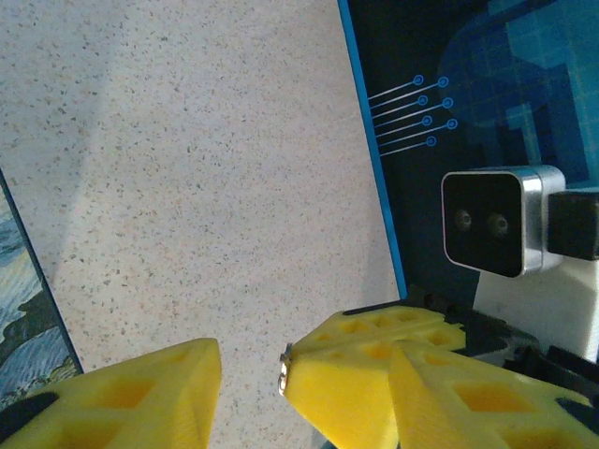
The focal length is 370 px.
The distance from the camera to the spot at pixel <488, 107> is five hundred eighty-seven millimetres.
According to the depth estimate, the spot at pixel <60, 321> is one hundred forty-five millimetres from the camera.
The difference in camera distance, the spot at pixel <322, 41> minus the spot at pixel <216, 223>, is two hundred thirty-seven millimetres.
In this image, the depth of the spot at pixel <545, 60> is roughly five hundred thirty-eight millimetres.
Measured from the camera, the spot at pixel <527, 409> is sixty-one millimetres away.
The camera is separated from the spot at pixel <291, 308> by three hundred eighty-eight millimetres.
